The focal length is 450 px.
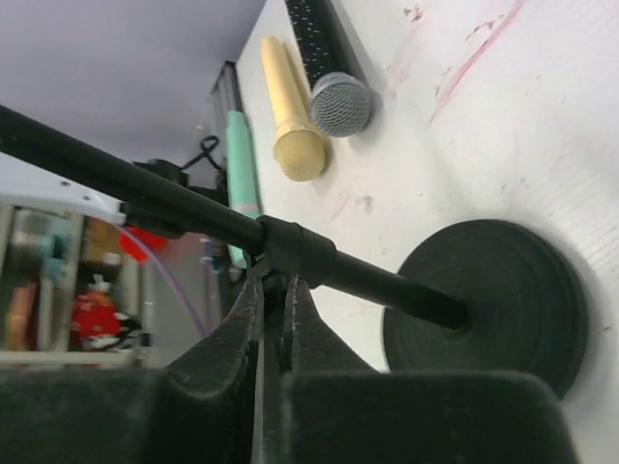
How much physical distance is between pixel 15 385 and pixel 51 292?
238.8cm

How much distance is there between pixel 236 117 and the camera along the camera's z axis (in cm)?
61.8

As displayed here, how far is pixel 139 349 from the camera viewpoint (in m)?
0.955

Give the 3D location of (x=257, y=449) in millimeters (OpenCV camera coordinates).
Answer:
(-9, 37, 77)

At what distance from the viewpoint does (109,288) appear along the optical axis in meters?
2.244

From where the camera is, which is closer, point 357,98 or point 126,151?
point 357,98

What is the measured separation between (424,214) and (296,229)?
0.547 feet

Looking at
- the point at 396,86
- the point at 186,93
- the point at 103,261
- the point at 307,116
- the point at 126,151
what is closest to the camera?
the point at 396,86

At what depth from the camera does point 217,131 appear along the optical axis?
0.744 meters

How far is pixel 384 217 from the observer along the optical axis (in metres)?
0.350

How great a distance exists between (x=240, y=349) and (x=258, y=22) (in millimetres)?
654

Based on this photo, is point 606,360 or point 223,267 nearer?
point 606,360

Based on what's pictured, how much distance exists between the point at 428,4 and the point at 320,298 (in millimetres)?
256

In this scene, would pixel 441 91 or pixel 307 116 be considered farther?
pixel 307 116

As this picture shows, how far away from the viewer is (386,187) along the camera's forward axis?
353mm

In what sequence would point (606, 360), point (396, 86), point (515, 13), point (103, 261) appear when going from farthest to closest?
1. point (103, 261)
2. point (396, 86)
3. point (515, 13)
4. point (606, 360)

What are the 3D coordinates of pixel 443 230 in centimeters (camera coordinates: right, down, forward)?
(8.1, -0.1, 27.4)

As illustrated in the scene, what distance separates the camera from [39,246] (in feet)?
7.366

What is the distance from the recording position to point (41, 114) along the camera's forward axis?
2.525ft

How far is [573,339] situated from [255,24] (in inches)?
26.31

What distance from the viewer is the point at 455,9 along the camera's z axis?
31.3 cm

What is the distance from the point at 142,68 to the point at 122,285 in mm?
1772

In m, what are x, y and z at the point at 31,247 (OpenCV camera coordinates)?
(-1.406, 0.078, 2.230)
